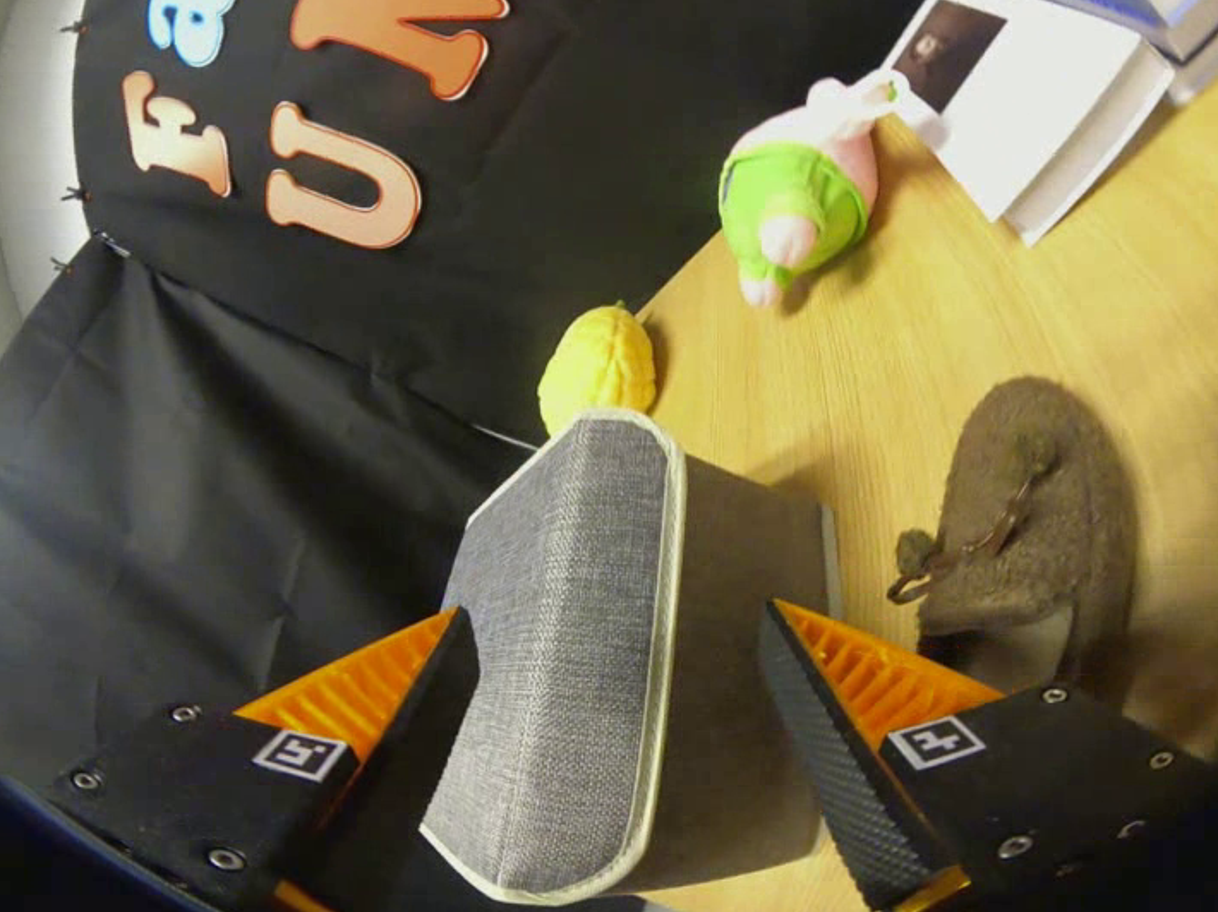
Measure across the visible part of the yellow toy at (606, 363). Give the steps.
Actual size ~ 14.2 cm
Edges: (538, 380), (653, 353)
Apparent size = sqrt((653 - 538)**2 + (380 - 353)**2) = 118 px
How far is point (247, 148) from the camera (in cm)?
74.4
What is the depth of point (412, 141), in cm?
72.1
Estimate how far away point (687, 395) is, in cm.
59.2
